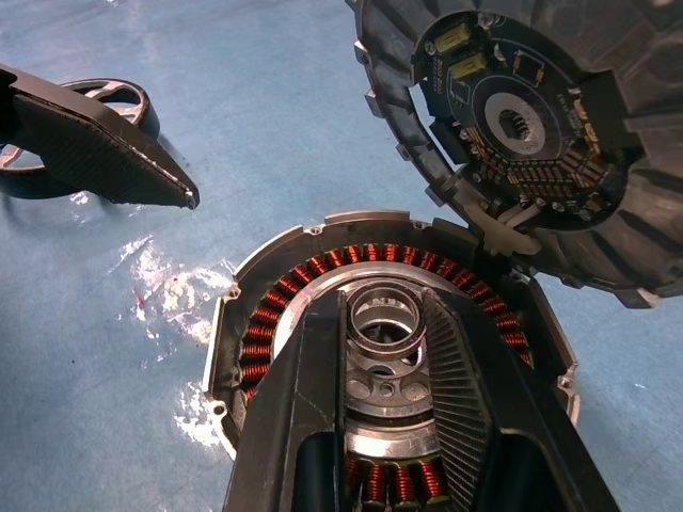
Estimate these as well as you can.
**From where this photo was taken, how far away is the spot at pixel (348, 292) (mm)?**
It's roughly 123 mm from the lens.

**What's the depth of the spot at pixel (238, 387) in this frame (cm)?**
The camera is 10.9 cm from the spot at pixel (238, 387).

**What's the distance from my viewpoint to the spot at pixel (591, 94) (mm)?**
It's about 68 mm away.

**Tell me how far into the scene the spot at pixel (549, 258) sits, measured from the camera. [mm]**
Roughly 107 mm.

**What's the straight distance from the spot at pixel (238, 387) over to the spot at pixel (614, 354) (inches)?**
approx 4.9 in

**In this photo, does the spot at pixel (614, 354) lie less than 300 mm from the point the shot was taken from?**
yes

